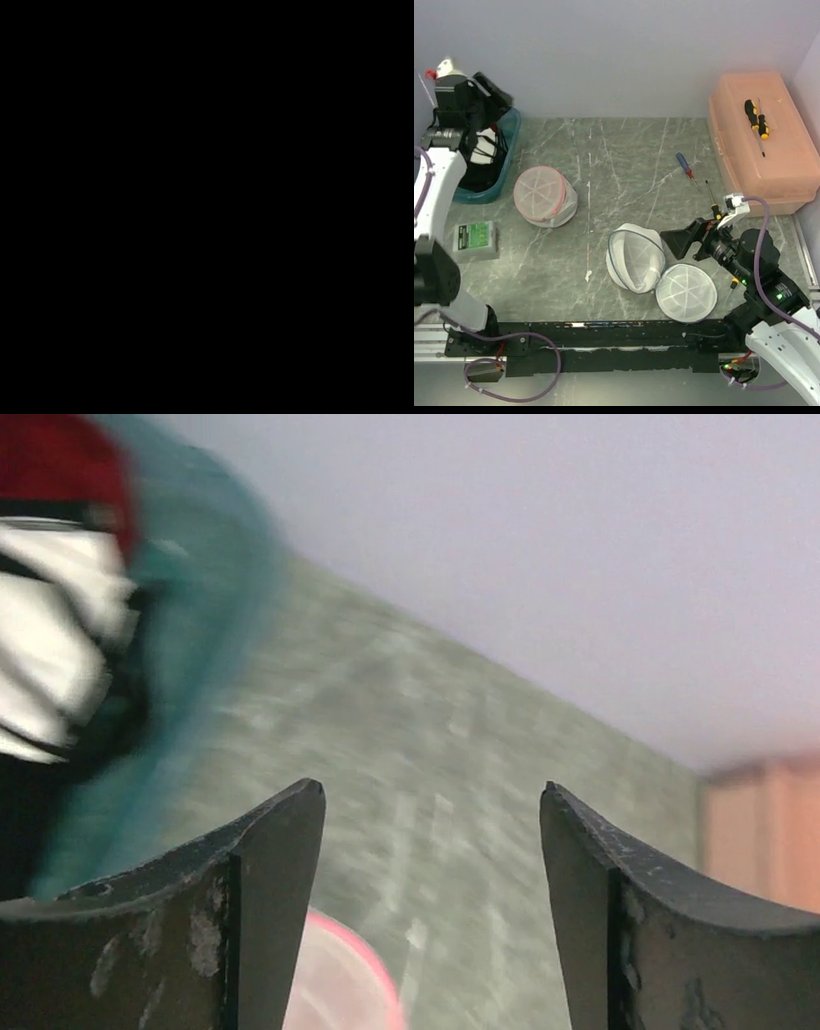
sideways alignment to the bra at pixel (x=8, y=670) = left by 240mm
jaw tips to the bra at pixel (x=8, y=670) forward along the tool axis = 130mm
